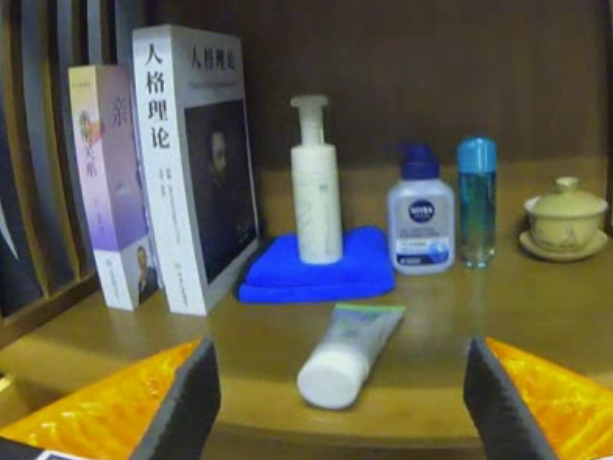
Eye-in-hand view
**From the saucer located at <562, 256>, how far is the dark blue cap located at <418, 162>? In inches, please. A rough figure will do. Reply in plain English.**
7 inches

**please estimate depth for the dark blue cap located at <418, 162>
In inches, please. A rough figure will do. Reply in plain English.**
It's roughly 17 inches from the lens.

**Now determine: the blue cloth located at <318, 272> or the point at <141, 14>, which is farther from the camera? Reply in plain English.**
It would be the point at <141, 14>.

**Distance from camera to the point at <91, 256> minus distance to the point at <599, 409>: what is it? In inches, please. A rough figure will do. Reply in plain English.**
Just about 14 inches.

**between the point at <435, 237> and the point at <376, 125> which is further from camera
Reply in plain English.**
Looks like the point at <376, 125>.

